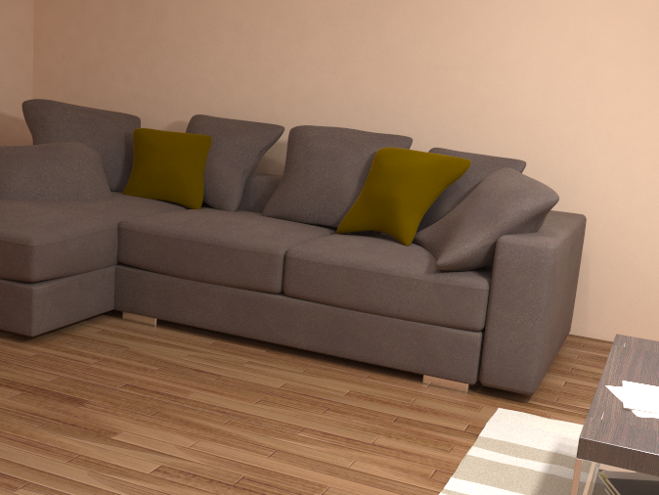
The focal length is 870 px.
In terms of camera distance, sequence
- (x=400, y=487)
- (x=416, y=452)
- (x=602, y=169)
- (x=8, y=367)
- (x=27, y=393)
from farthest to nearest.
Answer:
(x=602, y=169), (x=8, y=367), (x=27, y=393), (x=416, y=452), (x=400, y=487)

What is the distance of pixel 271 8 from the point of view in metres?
5.70

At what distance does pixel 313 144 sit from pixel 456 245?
4.65 feet

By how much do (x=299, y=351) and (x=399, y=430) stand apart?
105 centimetres

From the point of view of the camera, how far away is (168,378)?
391 cm

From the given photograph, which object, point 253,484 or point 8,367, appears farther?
point 8,367

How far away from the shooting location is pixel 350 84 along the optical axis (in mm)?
5566

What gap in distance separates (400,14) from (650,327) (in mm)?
2401

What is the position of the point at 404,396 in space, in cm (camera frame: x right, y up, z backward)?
(34, -68, -394)

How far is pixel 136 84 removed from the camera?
6.18m

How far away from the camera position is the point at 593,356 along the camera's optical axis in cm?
483

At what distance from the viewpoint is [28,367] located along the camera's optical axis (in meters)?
3.89

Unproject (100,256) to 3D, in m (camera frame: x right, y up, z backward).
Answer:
(-1.21, -0.05, -4.55)

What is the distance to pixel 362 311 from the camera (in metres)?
4.18

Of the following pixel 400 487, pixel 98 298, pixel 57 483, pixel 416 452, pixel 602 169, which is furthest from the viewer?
pixel 602 169

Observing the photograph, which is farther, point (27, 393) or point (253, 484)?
point (27, 393)

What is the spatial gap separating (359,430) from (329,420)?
148 millimetres

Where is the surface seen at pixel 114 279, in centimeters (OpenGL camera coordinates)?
(-117, -17, -471)

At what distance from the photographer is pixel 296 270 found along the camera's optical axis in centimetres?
428

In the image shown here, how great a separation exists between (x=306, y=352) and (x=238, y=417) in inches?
38.1

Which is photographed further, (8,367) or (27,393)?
(8,367)

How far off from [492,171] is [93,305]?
7.29ft

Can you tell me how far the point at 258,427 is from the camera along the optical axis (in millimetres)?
3452
